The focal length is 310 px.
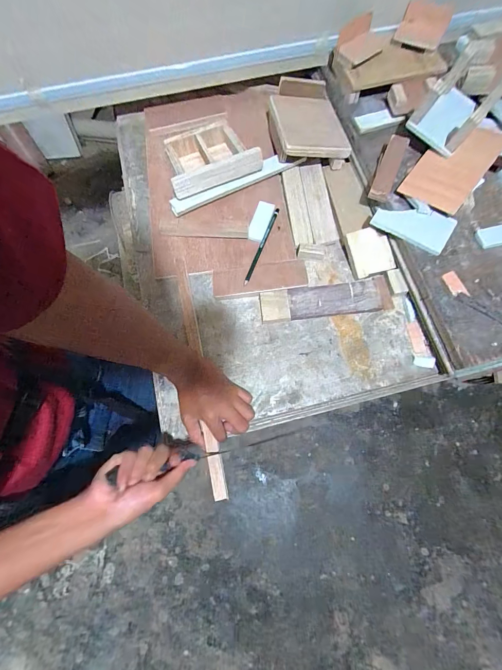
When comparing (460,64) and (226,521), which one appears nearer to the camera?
(460,64)

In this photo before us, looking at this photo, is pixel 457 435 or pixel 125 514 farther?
pixel 457 435

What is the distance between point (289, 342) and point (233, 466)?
850mm

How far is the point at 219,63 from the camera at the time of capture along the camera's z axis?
53.6 cm

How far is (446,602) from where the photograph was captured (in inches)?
39.83

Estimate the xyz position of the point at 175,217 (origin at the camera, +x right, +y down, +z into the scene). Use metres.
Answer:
(-0.136, -0.211, 0.552)

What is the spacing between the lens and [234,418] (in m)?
0.427

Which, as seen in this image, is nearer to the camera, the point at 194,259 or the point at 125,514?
the point at 125,514

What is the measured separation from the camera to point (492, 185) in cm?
50.4

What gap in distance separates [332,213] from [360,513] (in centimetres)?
107.4

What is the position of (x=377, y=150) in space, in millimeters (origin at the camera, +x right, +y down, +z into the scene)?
(216, -316, 523)

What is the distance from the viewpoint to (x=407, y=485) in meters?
1.137

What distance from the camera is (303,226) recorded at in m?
0.540

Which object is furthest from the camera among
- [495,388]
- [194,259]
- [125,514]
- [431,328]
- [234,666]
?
[495,388]

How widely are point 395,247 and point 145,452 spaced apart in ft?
1.568

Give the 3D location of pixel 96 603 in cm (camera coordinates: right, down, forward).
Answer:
(-53.2, 92.6, 105.7)

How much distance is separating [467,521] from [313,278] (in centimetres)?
115.2

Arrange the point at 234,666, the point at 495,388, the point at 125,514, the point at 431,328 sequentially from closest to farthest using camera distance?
the point at 125,514
the point at 431,328
the point at 234,666
the point at 495,388

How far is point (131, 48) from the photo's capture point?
638 millimetres

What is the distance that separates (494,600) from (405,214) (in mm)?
1314

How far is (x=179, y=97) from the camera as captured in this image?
1.987 feet

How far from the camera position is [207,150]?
57.8 cm

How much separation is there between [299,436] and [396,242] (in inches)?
35.13
